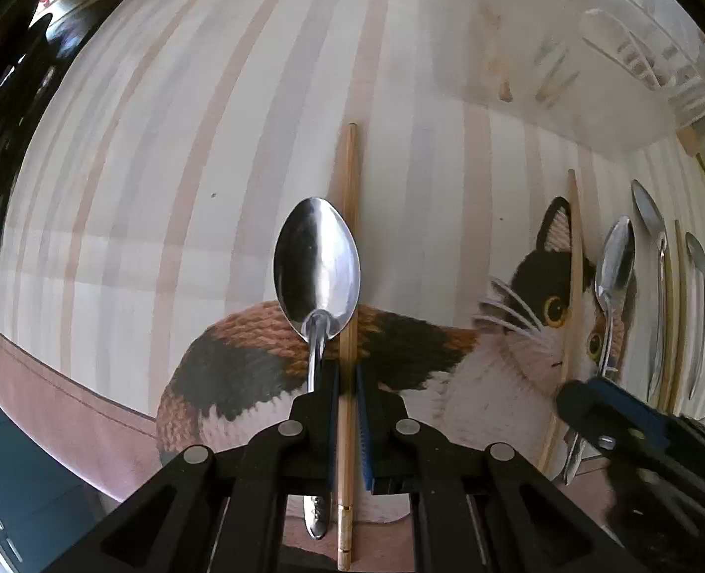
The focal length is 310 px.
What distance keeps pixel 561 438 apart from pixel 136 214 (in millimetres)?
257

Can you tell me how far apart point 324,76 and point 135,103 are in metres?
0.123

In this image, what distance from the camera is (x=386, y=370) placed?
0.406 feet

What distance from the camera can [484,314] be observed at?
0.127m

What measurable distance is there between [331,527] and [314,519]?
0.053 feet

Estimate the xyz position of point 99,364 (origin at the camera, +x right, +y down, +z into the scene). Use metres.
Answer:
(-0.137, 0.042, 0.119)

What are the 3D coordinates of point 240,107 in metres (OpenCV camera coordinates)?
(-0.058, -0.094, 0.132)

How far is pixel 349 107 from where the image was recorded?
0.133 meters

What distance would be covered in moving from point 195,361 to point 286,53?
0.172 m

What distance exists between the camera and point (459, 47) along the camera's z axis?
0.139 metres

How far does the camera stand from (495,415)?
0.123 metres

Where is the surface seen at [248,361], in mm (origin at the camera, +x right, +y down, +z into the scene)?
(-44, 32, 122)

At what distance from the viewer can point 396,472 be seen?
65mm

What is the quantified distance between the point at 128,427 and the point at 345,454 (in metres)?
0.117

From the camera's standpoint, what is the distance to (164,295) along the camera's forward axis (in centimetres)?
12.3

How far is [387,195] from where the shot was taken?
13.0cm

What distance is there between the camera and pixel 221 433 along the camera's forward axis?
0.119 m

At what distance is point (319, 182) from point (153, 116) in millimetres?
115
